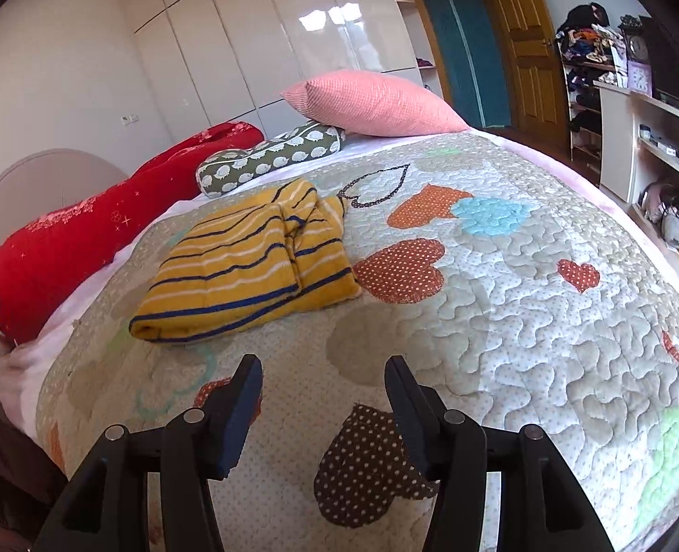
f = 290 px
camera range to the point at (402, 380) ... 0.094 metres
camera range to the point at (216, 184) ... 0.669 metres
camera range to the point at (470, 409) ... 0.133 metres
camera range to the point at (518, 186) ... 0.306 metres
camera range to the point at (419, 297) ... 0.216 metres
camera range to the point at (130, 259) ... 0.527 metres
